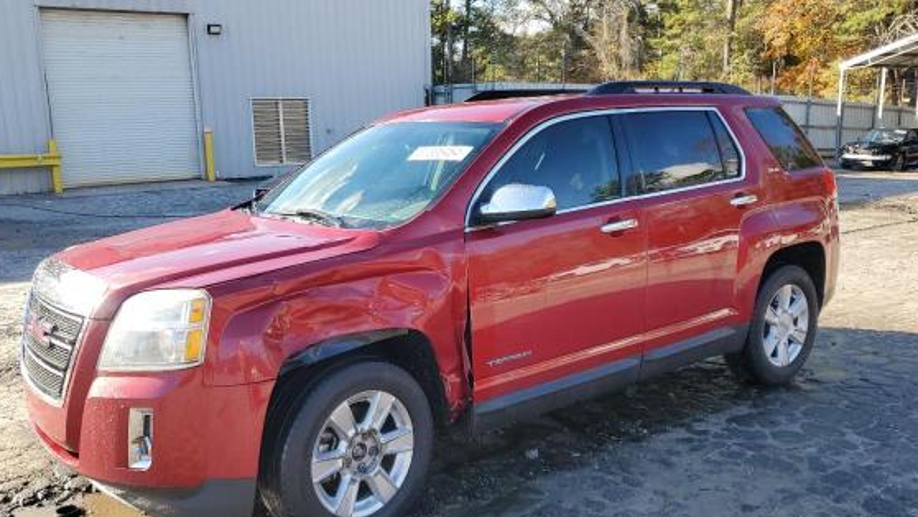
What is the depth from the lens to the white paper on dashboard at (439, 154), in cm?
419.1
